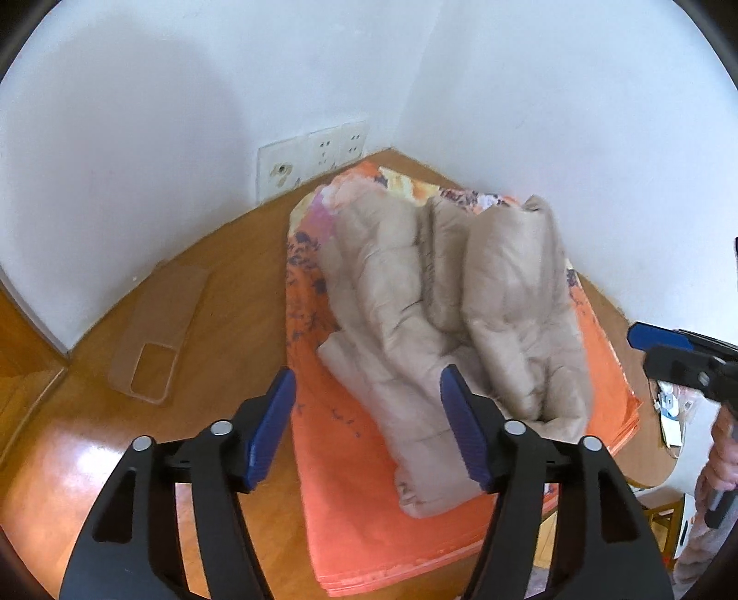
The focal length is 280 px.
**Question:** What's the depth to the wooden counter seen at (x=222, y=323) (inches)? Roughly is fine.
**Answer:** 10 in

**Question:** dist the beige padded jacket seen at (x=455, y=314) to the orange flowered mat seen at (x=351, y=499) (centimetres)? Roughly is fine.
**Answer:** 15 cm

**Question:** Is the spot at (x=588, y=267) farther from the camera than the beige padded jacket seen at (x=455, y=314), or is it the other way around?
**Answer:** the spot at (x=588, y=267)

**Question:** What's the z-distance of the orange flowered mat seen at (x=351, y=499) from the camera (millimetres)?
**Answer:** 175 mm

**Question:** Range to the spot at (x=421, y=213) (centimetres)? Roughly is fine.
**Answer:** 21 cm

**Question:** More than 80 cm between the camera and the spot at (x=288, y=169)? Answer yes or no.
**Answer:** no

